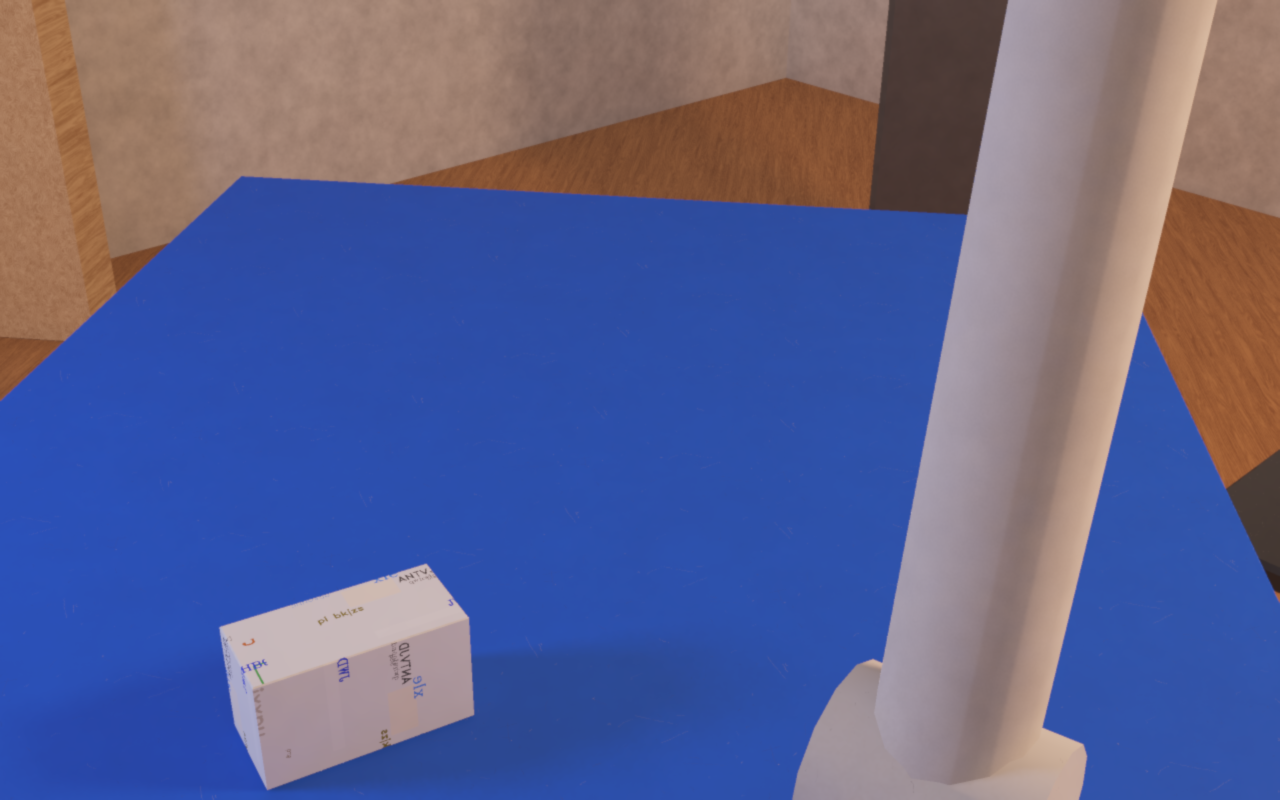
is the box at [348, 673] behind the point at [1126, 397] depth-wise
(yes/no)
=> No.
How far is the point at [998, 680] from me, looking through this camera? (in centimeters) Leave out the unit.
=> 62.9
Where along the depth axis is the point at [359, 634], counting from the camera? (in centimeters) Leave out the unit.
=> 84.9
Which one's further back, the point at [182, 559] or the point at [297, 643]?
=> point at [182, 559]
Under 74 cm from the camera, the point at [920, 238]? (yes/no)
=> No.
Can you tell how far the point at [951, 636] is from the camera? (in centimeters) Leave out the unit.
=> 62.7
